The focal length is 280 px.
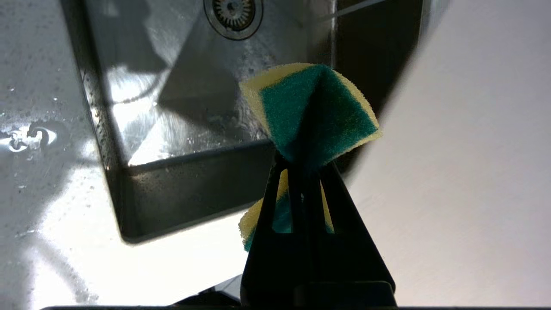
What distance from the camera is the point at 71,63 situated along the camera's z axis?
254mm

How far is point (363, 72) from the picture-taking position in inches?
24.00

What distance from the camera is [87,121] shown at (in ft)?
0.883

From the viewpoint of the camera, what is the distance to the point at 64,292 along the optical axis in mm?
279

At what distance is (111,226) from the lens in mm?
293

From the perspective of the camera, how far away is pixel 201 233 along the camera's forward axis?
345mm

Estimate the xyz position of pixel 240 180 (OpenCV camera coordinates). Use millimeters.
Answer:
(-58, 34, 459)

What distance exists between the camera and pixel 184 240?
33.5 centimetres

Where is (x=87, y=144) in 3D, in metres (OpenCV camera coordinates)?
(-0.183, -0.014, 0.269)

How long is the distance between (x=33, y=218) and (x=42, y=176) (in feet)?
0.133

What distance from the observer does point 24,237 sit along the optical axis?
255 millimetres

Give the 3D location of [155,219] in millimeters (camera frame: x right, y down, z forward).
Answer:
(-153, 77, 354)

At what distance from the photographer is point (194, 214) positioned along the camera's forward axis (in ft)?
1.199
